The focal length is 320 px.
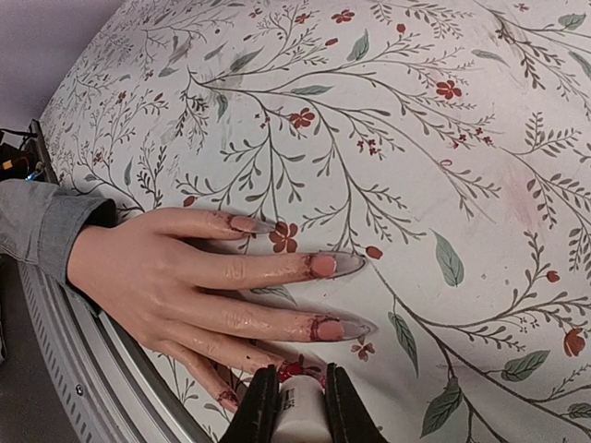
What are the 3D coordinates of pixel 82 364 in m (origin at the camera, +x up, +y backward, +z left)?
(-0.123, -0.207, 0.183)

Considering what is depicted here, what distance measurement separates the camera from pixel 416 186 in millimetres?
145

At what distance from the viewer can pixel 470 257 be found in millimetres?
125

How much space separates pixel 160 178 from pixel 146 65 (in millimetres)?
177

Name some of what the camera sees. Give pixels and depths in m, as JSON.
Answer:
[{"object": "index nail", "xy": [242, 223], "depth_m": 0.164}, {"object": "white brush cap", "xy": [300, 415], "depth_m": 0.066}]

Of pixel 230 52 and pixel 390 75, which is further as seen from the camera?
pixel 230 52

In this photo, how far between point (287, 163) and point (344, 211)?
46mm

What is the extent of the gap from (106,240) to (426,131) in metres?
0.203

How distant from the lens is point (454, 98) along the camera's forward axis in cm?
14.8

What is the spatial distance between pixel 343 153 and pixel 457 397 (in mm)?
134

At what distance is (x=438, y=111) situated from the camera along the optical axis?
0.493 feet

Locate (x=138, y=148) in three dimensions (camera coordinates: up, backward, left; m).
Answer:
(0.063, -0.250, 0.140)

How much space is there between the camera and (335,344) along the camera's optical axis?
0.139m

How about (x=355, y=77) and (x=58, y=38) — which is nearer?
(x=355, y=77)

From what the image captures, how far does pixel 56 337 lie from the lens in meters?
0.232

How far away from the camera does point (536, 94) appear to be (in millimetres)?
128

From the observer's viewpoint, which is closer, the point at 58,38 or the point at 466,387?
the point at 466,387

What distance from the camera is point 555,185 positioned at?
11.5 cm
